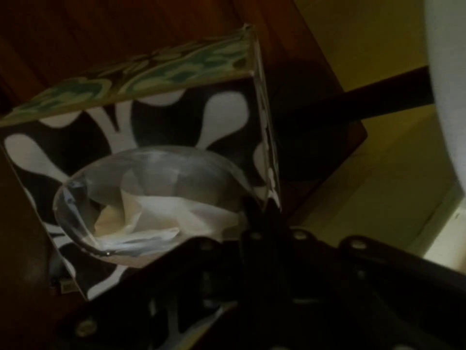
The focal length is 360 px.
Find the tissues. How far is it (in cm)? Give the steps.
Position in the image: (184, 218)
Endpoints: (96, 219), (221, 233)
Span in pixels = sqrt((221 - 96)^2 + (233 - 219)^2) = 126 px
True span ≈ 5.9 cm
Distance = focal length * true span / span in pixels = 360 * 5.9 / 126 = 16.9 cm
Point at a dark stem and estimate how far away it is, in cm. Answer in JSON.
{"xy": [387, 95], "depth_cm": 34.0}
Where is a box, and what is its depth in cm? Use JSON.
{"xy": [147, 131], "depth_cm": 14.8}
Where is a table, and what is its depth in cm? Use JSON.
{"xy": [116, 29], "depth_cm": 39.5}
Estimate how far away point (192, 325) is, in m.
0.116
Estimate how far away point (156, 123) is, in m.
0.146
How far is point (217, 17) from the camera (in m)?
0.441
